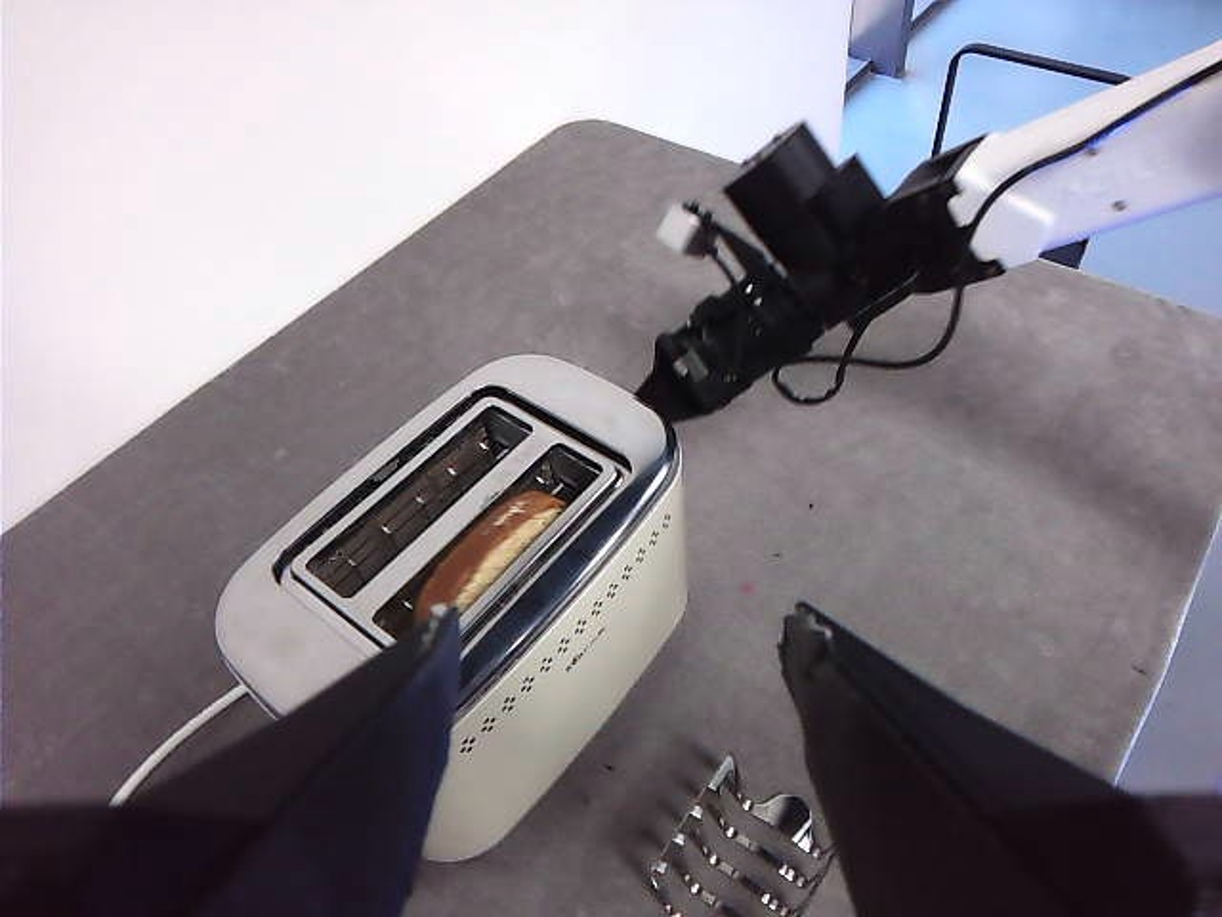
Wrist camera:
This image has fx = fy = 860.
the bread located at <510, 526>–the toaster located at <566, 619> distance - 5.9cm
